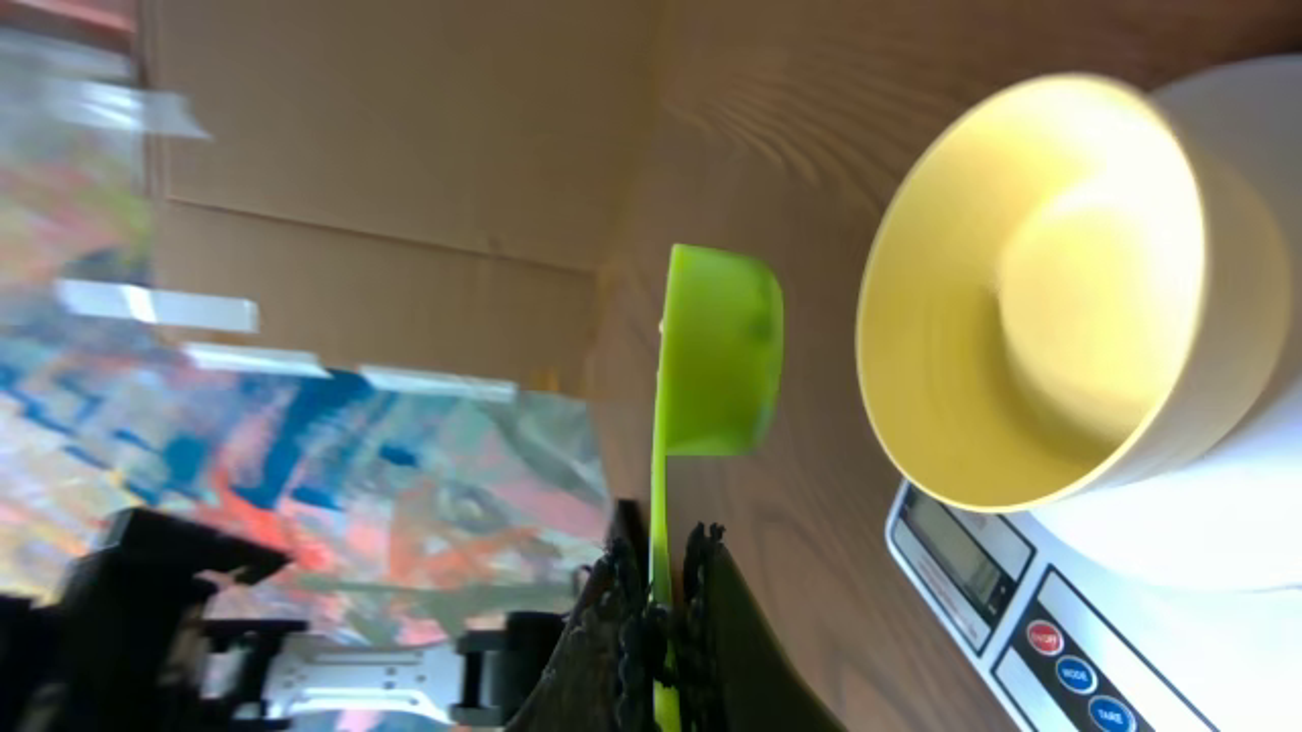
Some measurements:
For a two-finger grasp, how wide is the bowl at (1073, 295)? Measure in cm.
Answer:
roughly 11.6 cm
